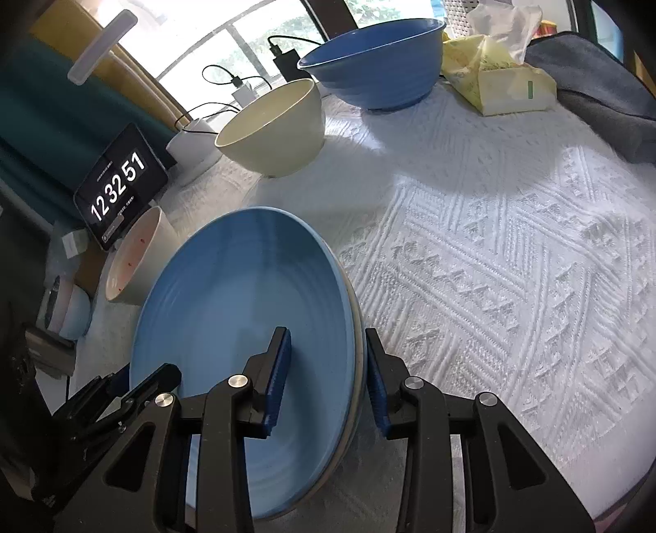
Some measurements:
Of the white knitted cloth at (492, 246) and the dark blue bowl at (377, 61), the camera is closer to the white knitted cloth.
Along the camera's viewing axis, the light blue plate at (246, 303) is 6.4 inches out.
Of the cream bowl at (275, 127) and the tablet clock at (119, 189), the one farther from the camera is the tablet clock.
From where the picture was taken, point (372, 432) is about 4.1 inches away.
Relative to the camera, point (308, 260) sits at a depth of 5.5 inches.
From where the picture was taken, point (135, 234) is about 10.2 inches away.
